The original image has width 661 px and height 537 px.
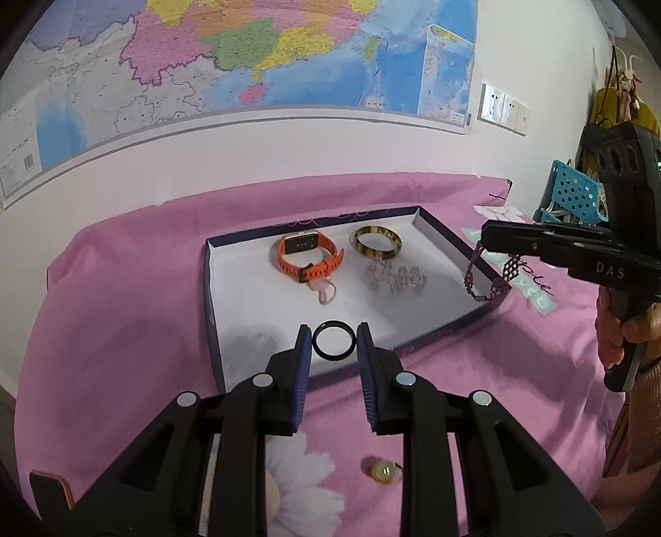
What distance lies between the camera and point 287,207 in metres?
0.37

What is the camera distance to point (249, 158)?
325 millimetres

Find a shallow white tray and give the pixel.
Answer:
(215, 289)

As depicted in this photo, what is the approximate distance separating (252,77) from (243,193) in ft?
0.55

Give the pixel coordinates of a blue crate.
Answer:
(571, 193)

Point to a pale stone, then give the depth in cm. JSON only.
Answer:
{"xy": [381, 471], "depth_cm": 12.4}

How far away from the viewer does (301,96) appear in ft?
0.97

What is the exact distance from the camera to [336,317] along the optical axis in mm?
231

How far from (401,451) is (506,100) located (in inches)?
27.18

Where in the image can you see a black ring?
[334, 339]

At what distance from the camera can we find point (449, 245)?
31.6 centimetres

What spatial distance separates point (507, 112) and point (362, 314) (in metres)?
0.61

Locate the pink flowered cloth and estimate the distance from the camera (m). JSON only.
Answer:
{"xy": [123, 351], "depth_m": 0.169}

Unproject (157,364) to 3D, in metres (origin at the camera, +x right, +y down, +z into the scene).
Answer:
(-0.151, 0.084, 0.169)

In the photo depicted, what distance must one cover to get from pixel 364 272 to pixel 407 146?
276 millimetres

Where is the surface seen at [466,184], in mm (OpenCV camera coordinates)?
(303, -185, 497)

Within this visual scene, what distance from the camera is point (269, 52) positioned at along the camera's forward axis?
0.23 metres

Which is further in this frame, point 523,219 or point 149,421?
point 523,219

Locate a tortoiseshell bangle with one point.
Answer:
[376, 245]

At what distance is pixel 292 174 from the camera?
14.35 inches

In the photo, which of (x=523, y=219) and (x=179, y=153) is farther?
(x=523, y=219)

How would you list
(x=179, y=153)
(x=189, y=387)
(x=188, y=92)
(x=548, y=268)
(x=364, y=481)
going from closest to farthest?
(x=364, y=481) → (x=189, y=387) → (x=188, y=92) → (x=179, y=153) → (x=548, y=268)

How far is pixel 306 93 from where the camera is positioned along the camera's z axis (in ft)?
0.96
